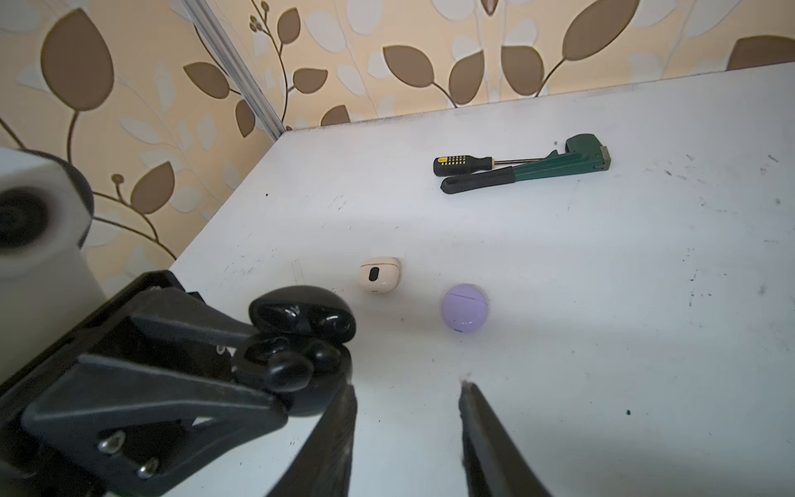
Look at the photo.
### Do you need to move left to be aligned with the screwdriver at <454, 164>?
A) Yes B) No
B

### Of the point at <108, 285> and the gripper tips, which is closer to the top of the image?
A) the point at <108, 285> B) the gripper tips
A

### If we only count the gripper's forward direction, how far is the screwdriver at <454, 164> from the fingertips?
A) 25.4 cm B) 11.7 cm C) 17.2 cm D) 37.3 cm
D

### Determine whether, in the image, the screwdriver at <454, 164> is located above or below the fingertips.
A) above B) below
A

